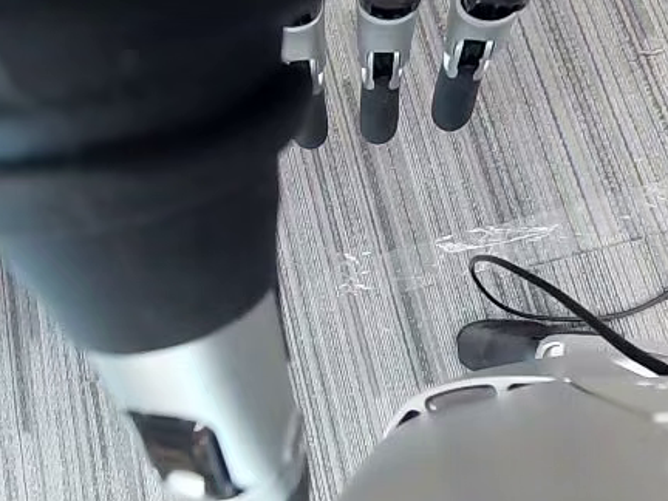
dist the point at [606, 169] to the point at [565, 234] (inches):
4
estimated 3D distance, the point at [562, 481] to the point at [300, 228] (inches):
22
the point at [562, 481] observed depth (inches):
5
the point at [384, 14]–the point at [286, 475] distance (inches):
5
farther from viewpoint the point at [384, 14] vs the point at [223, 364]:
point at [384, 14]
